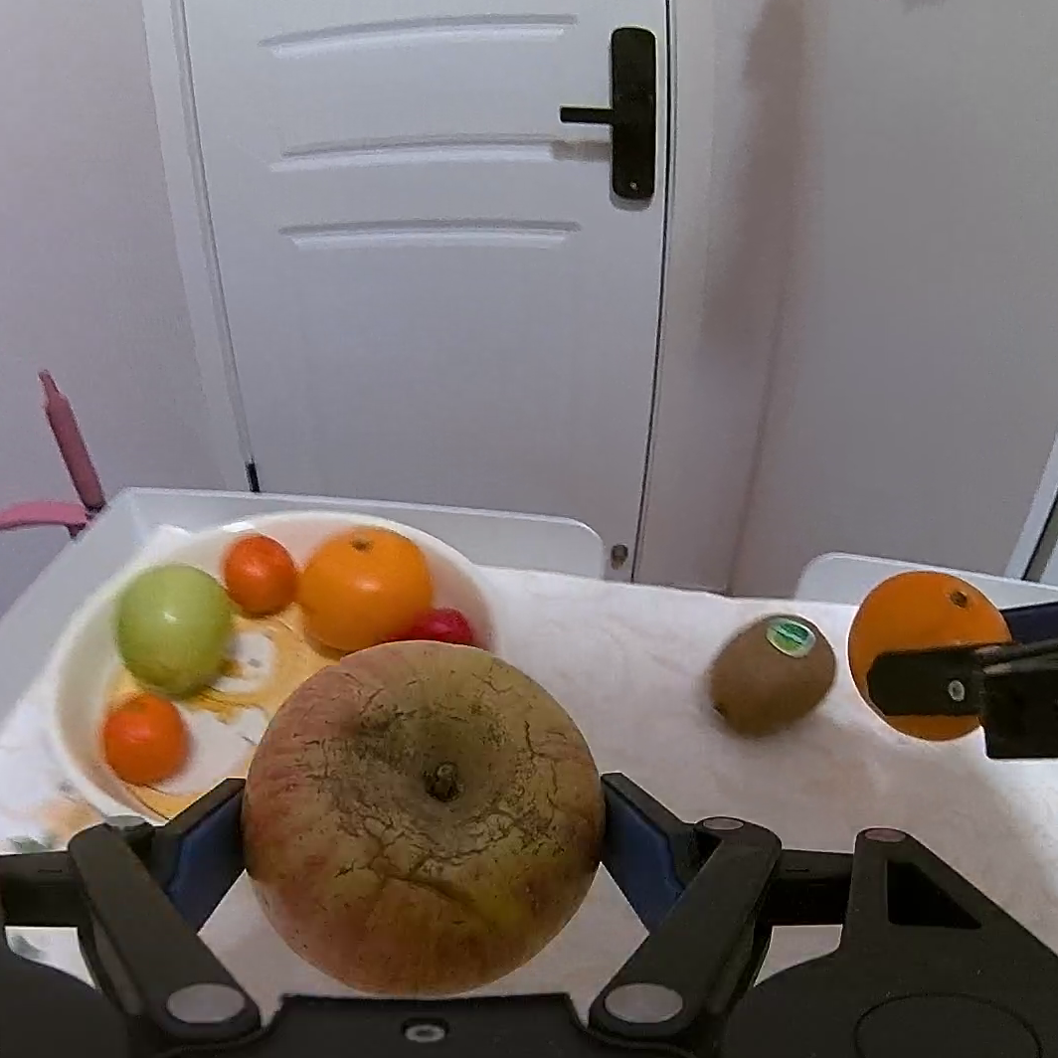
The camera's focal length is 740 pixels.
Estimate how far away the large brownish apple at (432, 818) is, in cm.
12.9
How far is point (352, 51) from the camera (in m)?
0.862
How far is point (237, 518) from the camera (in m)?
0.394
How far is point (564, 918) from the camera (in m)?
0.121
